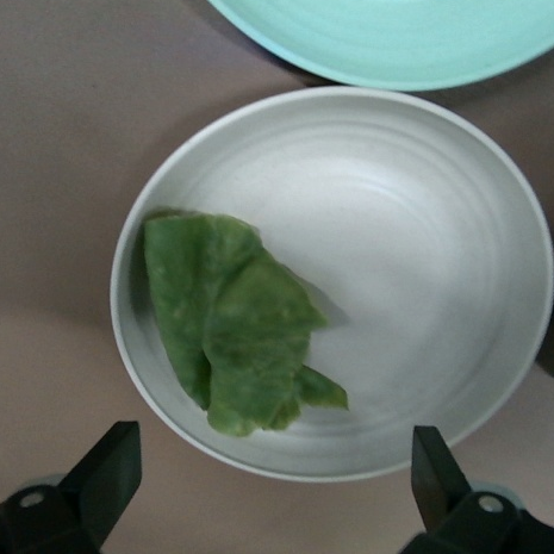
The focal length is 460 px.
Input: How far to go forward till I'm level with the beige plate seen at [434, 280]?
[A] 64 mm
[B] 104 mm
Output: [A]
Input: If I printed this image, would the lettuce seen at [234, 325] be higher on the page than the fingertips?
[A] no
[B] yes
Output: [B]
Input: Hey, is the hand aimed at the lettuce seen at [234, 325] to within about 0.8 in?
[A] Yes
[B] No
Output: [B]
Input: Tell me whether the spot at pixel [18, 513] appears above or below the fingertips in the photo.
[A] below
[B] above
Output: [A]
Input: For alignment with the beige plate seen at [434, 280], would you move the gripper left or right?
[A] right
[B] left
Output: [A]
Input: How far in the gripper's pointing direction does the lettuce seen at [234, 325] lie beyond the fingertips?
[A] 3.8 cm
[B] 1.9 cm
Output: [A]
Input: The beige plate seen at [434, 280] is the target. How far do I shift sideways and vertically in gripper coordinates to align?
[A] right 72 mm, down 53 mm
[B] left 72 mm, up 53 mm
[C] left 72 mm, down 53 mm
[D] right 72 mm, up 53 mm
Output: [D]
